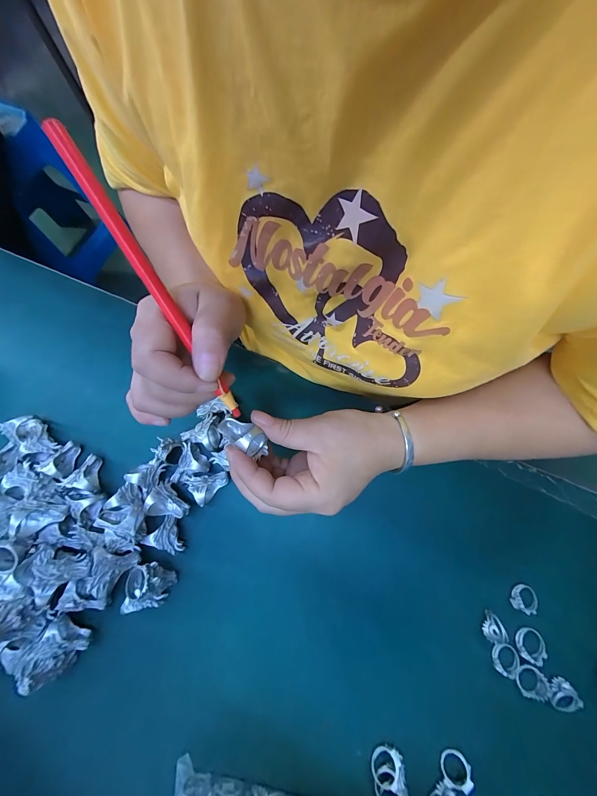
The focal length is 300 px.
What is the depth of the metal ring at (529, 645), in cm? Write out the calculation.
Opposite edges: (532, 628), (532, 664)
True size parallel to the image plane ~ 3.0 cm
Size in the image = 664 - 628 = 36 px
Depth = focal length * true size / size in the image = 300 * 3.0 / 36 = 25.0 cm
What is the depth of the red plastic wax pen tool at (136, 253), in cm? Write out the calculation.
Opposite edges: (46, 119), (240, 417)
True size parallel to the image plane ~ 20.3 cm
Size in the image = sqrt((240 - 46)**2 + (417 - 119)**2) = 356 px
Depth = focal length * true size / size in the image = 300 * 20.3 / 356 = 17.1 cm
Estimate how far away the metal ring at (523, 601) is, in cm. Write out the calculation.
Opposite edges: (524, 584), (524, 614)
True size parallel to the image plane ~ 2.6 cm
Size in the image = 614 - 584 = 30 px
Depth = focal length * true size / size in the image = 300 * 2.6 / 30 = 26.0 cm
